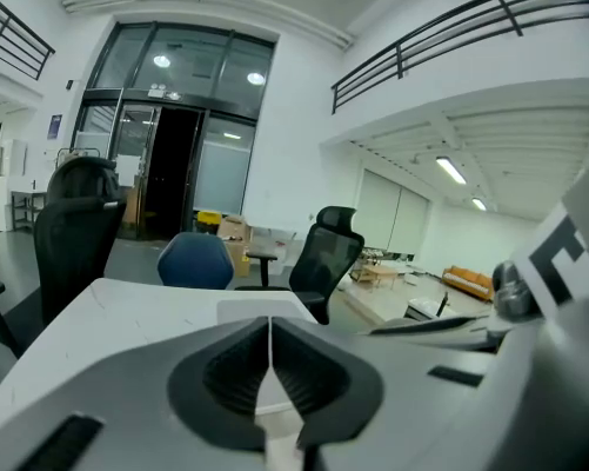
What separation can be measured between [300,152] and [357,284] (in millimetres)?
2857

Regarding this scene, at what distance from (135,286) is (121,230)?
10.201ft

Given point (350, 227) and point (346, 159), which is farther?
point (346, 159)

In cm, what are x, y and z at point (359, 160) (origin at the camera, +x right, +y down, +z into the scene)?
(143.5, -161.3, 364.2)

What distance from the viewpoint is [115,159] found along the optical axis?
1964mm

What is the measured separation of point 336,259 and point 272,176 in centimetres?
234.7

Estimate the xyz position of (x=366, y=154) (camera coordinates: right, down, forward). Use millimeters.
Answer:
(1621, -1768, 3655)

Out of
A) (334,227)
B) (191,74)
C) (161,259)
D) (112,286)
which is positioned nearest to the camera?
(112,286)

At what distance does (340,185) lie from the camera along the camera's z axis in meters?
3.57

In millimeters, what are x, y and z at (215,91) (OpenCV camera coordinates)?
(-1341, -2598, 2435)

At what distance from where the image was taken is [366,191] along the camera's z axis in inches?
158.50

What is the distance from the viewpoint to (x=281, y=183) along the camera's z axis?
3.07 m

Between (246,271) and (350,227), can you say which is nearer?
(350,227)

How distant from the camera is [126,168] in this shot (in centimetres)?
209.8

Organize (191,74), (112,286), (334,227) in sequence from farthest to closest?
1. (191,74)
2. (334,227)
3. (112,286)

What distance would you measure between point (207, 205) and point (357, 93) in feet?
10.53

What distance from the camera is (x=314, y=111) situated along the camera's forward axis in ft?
9.85

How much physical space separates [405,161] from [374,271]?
255.9cm

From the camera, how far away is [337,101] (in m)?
2.95

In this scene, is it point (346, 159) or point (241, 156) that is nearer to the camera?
point (241, 156)

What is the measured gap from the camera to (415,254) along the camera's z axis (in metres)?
5.56

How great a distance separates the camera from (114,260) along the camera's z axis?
5.537 feet

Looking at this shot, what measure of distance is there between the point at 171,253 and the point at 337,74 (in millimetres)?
4430
